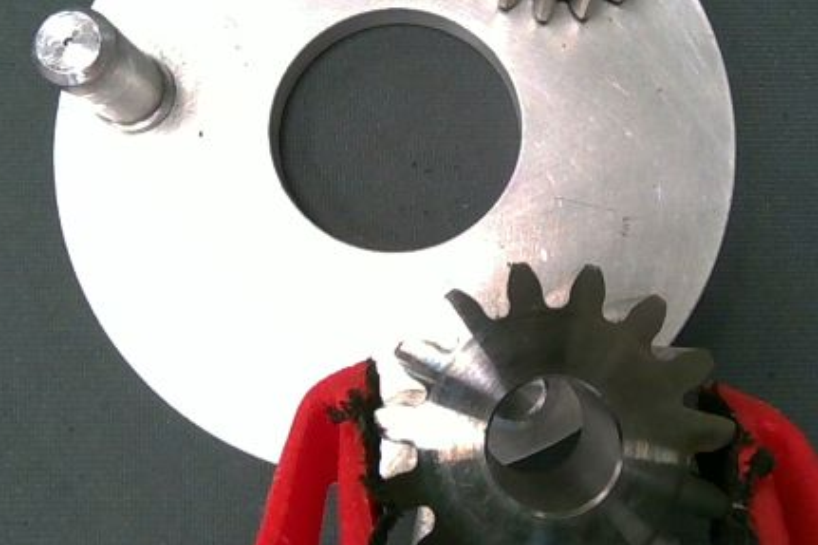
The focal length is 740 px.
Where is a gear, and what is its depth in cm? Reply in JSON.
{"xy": [541, 449], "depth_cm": 9.3}
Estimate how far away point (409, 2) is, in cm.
14.5
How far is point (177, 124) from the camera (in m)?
0.140
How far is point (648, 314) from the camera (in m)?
0.087
